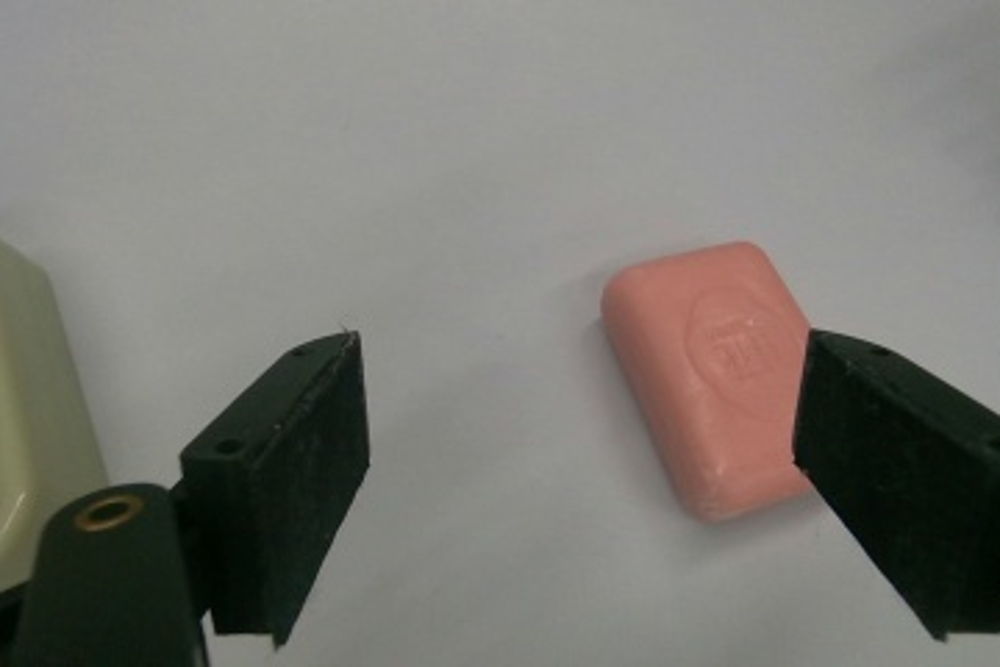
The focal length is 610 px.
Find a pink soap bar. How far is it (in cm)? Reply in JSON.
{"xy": [704, 320], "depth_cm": 17.5}
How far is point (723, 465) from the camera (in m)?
0.15
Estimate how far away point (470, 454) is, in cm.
18.0
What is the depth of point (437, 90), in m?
0.25
